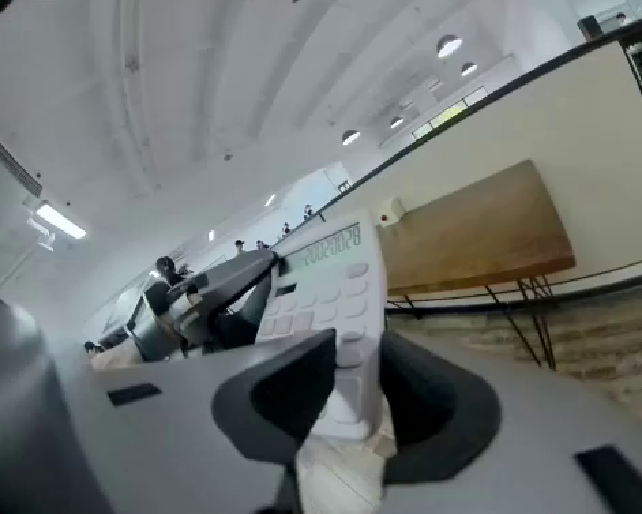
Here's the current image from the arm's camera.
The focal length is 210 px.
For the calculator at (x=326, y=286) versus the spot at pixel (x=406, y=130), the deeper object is the spot at pixel (x=406, y=130).
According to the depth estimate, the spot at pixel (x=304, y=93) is 3.63 metres from the camera.
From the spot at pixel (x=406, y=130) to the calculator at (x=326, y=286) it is 6.81 metres.
